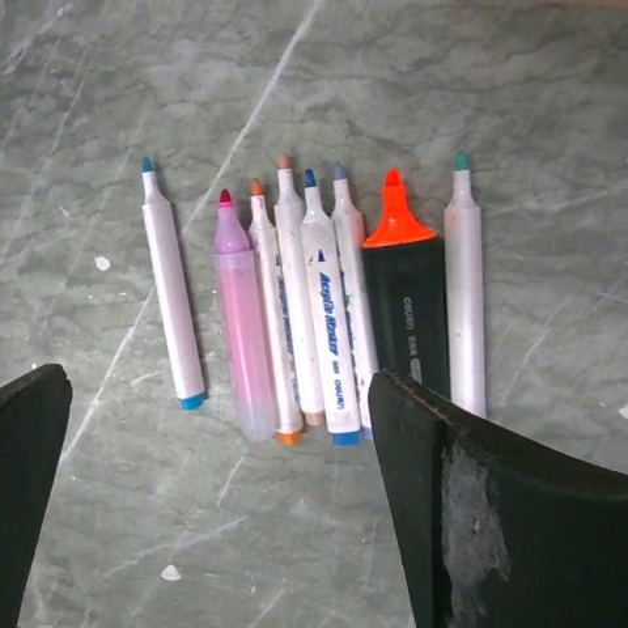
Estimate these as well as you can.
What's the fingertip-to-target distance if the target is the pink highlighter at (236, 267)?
Approximately 8 centimeters.

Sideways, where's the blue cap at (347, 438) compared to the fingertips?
Right: 5 centimeters.

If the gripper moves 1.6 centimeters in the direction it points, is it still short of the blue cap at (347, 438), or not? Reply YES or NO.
YES.

